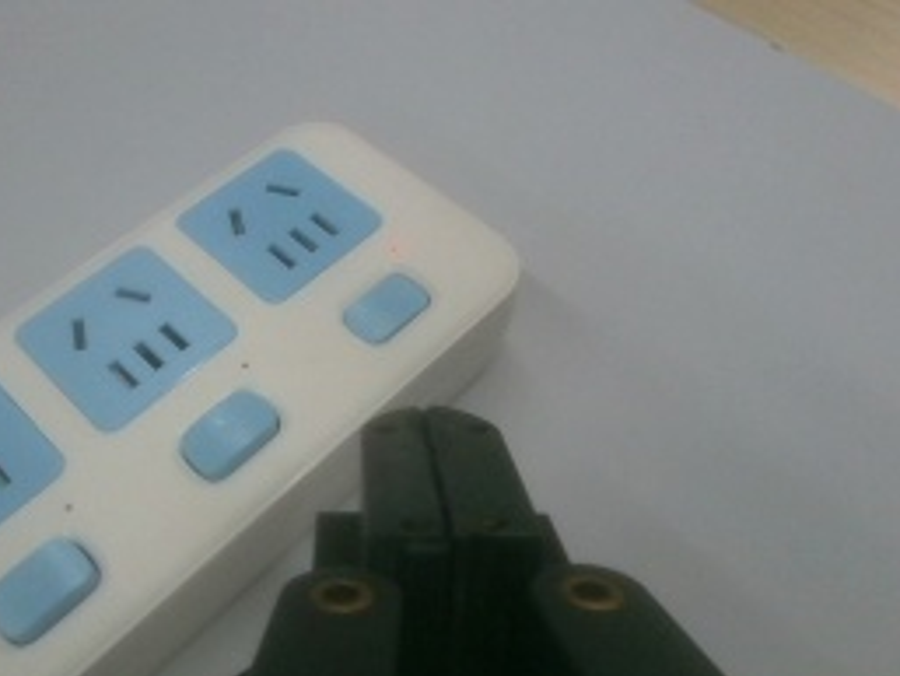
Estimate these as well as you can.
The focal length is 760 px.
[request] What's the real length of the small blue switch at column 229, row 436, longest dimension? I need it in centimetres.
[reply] 1.9 cm end to end.
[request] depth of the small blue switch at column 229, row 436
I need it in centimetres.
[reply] The small blue switch at column 229, row 436 sits about 14.1 cm away.
